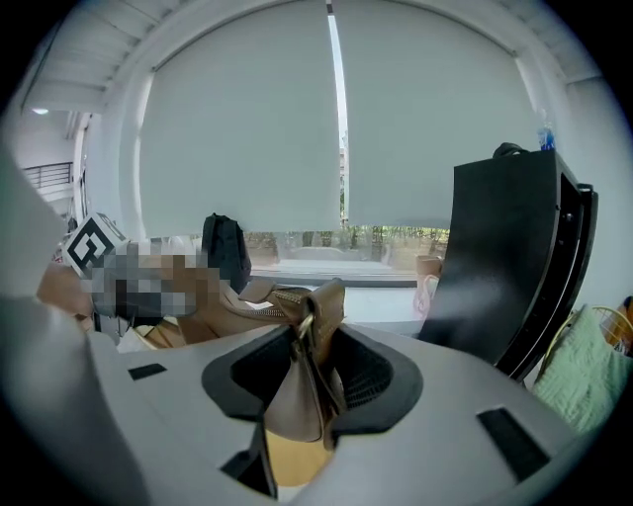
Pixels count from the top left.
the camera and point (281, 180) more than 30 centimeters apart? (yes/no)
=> yes
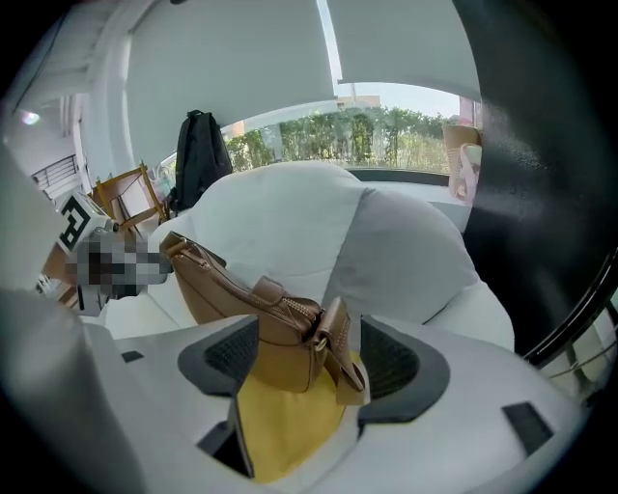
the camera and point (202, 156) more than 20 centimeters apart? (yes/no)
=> yes
